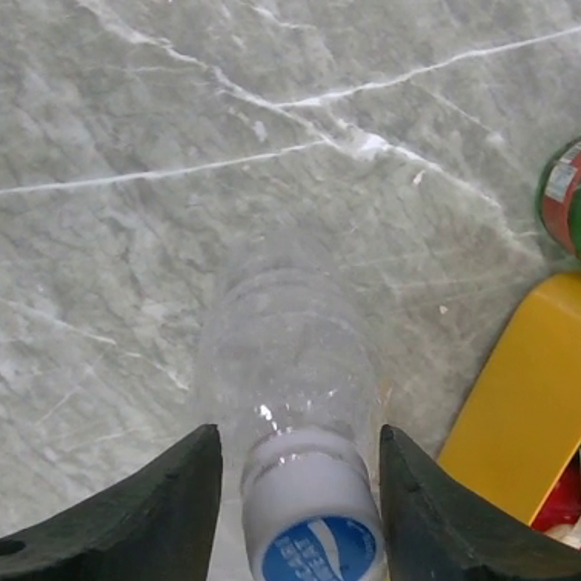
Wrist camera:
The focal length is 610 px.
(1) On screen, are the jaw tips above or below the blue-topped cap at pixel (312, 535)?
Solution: above
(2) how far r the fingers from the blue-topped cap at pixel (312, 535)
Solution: 3.7 centimeters
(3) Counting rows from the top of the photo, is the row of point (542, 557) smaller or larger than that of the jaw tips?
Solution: larger
